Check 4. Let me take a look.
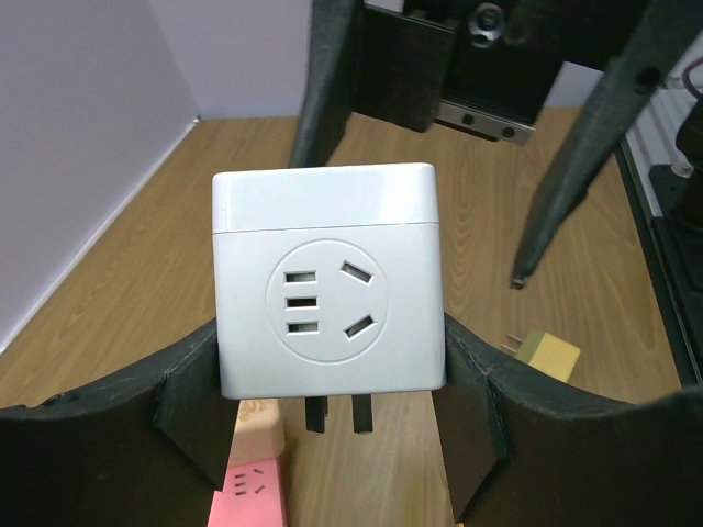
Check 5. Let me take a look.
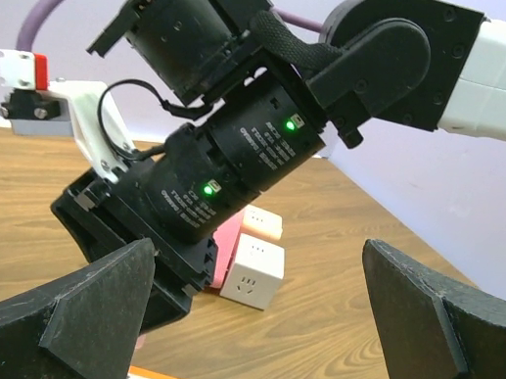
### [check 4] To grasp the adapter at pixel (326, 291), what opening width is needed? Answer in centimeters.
5.7 cm

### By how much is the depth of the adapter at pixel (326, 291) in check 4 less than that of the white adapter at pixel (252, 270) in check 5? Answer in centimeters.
32.5 cm

